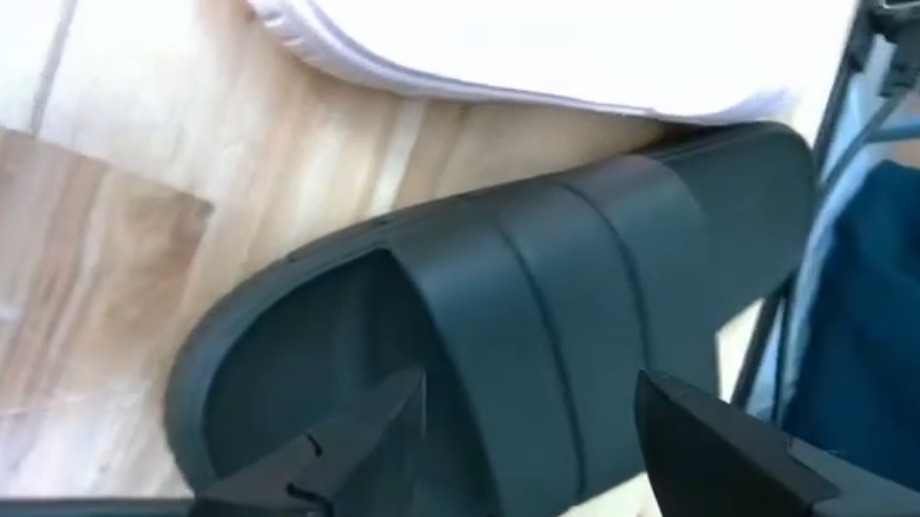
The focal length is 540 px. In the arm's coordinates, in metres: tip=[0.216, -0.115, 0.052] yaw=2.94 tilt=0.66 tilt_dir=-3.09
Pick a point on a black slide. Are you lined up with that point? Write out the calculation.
Black slide: pixel (506, 330)
Going straight down, the gripper lands at: (418, 341)
Gap right in the picture ~ 0.018 m
Gap up in the picture ~ 0.004 m
Picture right, in the arm's axes = (cos(yaw), sin(yaw)) = (cos(2.94), sin(2.94)) = (-0.980, 0.200)
Picture up, in the arm's axes = (-sin(yaw), cos(yaw)) = (-0.200, -0.980)
Move = gap right * picture right + gap up * picture up = 0.018 * (-0.980, 0.200) + 0.004 * (-0.200, -0.980) = (-0.018, 0.000) m
Goal = tip + move = (0.216, -0.115) + (-0.018, 0.000) = (0.198, -0.115) m
Length of the move = sqrt((-0.018)**2 + 0.000**2) = 0.018 m
Lined up (within 0.02 m)? 0.018 < 0.02, so yes
